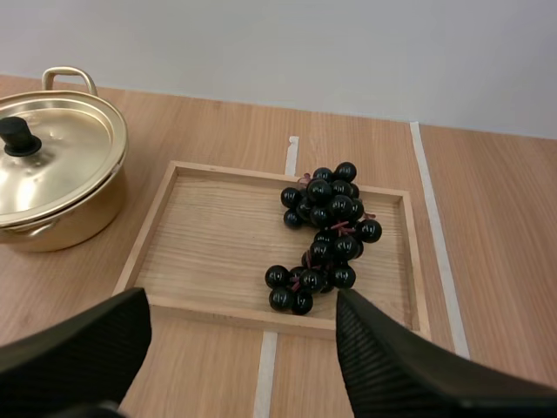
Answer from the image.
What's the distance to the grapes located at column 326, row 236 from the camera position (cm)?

29.8 cm

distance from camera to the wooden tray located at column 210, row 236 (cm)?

33.0 cm

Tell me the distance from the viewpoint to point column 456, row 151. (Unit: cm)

43.8 cm

